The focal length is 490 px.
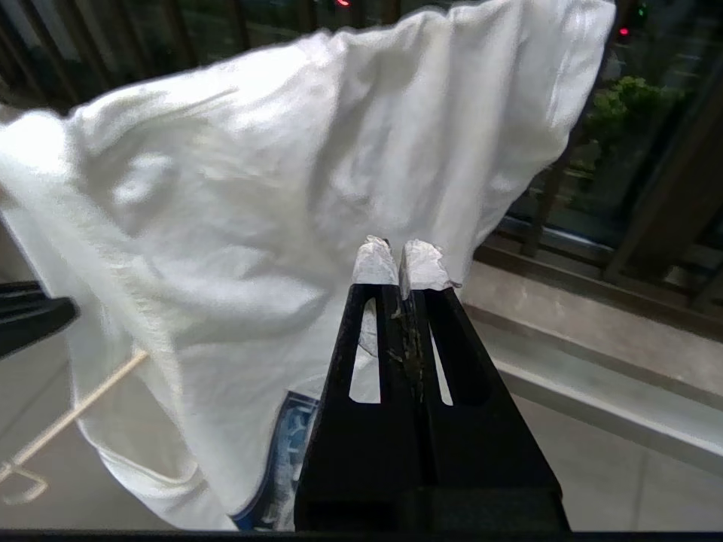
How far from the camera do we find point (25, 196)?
15.1cm

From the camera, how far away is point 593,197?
75.8 cm

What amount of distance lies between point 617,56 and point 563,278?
365mm

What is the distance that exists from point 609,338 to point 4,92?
57.37 inches

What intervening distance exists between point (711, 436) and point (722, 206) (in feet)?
1.503

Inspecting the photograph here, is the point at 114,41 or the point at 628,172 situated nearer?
the point at 628,172

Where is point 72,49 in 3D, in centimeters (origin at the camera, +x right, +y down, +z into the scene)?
(-61.3, -47.0, 101.9)

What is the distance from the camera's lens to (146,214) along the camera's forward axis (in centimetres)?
17.4

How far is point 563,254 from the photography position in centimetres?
81.9

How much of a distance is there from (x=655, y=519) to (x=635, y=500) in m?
0.040

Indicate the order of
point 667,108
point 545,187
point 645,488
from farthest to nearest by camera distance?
point 645,488 > point 545,187 > point 667,108

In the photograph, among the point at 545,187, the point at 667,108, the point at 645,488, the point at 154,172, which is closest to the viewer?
the point at 154,172

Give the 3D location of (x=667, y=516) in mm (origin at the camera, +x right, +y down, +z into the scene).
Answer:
(546, 439, 867)

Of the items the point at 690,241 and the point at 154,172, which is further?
the point at 690,241

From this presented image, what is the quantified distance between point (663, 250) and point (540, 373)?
33.8 cm

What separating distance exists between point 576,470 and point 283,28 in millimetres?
933

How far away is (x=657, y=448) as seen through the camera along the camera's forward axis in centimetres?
93.4

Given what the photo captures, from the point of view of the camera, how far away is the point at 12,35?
107.8 centimetres

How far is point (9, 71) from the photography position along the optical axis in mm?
1164

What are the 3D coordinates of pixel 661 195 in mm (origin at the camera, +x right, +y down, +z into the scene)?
(395, -100, 643)

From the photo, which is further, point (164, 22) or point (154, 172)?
point (164, 22)

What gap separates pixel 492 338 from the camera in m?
0.911

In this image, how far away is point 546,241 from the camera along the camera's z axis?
0.833 meters
